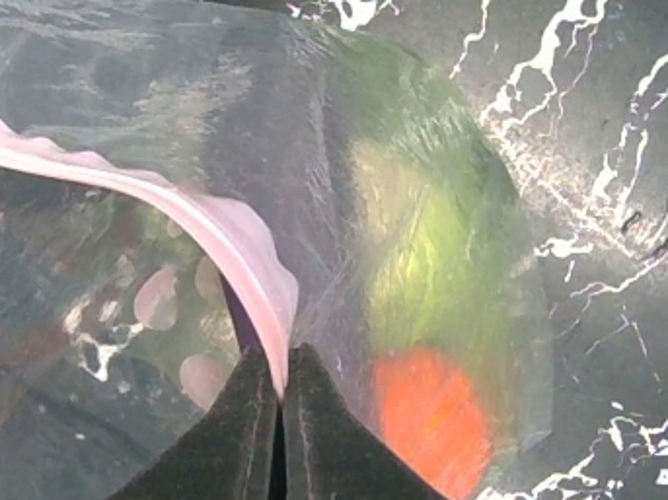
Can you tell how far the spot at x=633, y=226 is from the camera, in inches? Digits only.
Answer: 17.2
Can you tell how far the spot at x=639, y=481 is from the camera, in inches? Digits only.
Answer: 17.5
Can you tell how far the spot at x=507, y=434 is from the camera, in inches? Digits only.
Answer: 17.5
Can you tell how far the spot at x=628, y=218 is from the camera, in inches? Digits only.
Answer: 17.2
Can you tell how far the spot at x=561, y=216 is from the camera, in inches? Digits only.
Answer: 17.3
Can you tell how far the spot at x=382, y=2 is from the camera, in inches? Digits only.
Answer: 17.3
